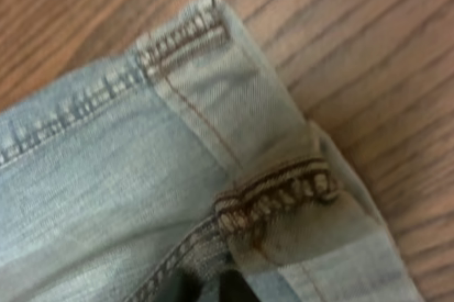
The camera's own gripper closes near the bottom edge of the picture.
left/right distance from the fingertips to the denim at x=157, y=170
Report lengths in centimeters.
Left: 1.9 cm

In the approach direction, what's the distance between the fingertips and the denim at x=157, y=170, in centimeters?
5.4 cm

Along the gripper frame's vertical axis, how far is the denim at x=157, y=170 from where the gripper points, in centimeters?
Up: 0.8 cm

